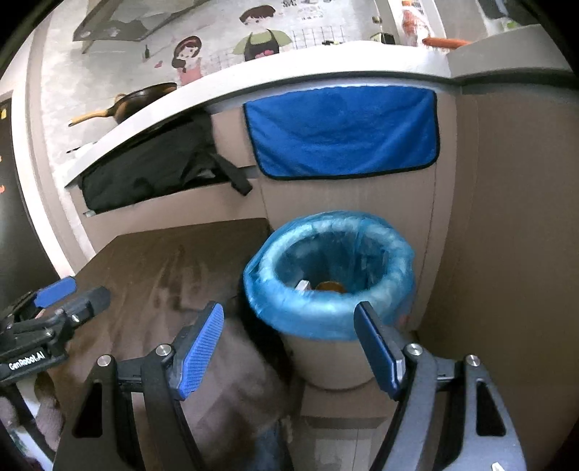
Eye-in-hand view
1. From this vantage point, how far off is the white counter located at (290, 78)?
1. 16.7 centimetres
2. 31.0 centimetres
2. 31.0 centimetres
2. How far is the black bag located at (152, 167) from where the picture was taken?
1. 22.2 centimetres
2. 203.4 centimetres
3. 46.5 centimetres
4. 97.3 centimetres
3. 46.5 centimetres
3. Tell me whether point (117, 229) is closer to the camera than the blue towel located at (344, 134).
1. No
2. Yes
1. No
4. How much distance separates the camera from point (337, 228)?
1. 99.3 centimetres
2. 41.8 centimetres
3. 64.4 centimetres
2. 41.8 centimetres
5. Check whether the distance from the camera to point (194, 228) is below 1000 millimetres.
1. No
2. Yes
2. Yes
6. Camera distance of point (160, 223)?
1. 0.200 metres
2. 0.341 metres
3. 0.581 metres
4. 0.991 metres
3. 0.581 metres
